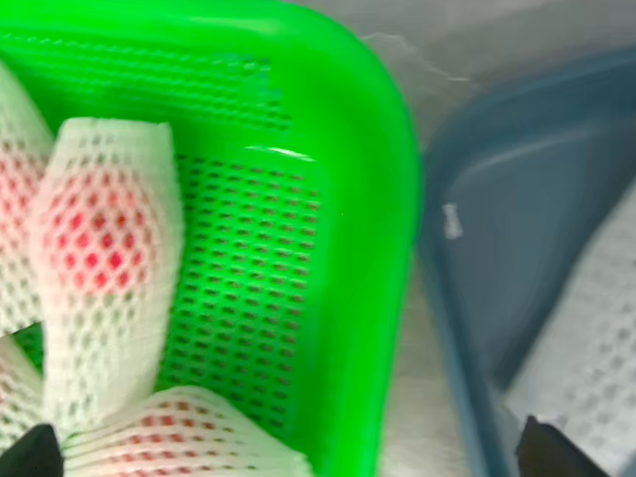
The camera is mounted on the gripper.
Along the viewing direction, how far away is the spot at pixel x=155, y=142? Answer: about 0.235 m
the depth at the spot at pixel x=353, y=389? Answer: about 0.166 m
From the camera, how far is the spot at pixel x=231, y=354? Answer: about 0.271 m
